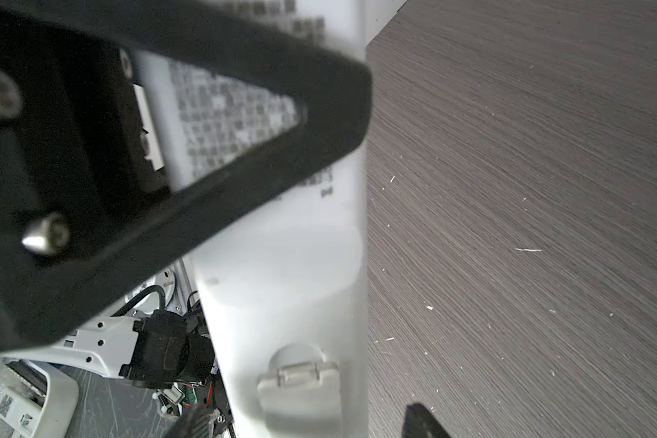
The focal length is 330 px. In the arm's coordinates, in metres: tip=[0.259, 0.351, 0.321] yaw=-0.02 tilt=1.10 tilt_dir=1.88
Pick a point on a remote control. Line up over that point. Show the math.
Remote control: at (290, 247)
Spot straight below the gripper: (325, 420)
Offset right in the image ≈ 0.015 m (as if seen from straight overhead; perspective puts the point's pixel left of the landing spot)
Offset up in the image ≈ 0.034 m
Image right, in the arm's axes = (cos(yaw), sin(yaw)) = (cos(-0.02), sin(-0.02)) = (1.000, -0.020)
Image up, in the arm's axes = (-sin(yaw), cos(yaw)) = (0.020, 1.000)
Move = offset right * image right + offset up * image up = 0.015 * (1.000, -0.020) + 0.034 * (0.020, 1.000) = (0.016, 0.034) m
New position = tip + move = (0.259, 0.351) + (0.016, 0.034) = (0.275, 0.385) m
Distance to move = sqrt(0.016^2 + 0.034^2) = 0.038 m
Lined up before moving (within 0.02 m)? 0.038 >= 0.02, so no
